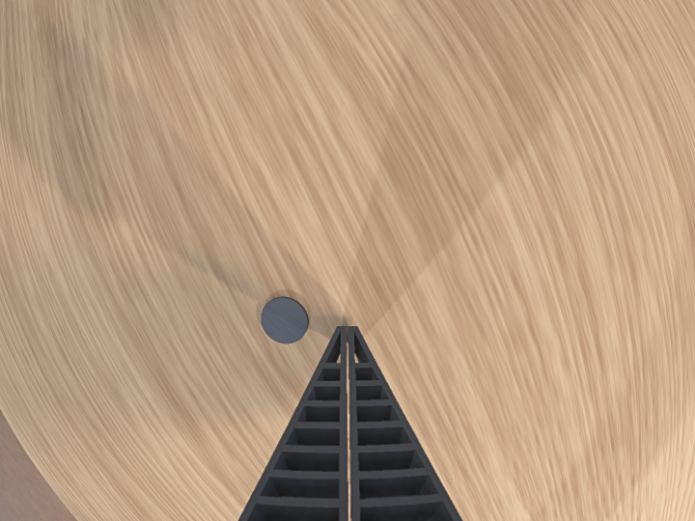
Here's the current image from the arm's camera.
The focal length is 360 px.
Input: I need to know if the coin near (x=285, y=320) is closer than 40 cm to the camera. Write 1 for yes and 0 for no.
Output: 1
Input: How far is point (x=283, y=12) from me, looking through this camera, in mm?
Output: 143 mm
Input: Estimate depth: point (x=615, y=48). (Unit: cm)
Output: 13 cm
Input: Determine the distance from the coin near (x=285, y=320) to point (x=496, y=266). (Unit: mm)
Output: 100 mm
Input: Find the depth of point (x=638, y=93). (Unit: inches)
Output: 5 in
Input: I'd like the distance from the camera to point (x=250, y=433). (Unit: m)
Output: 0.18 m
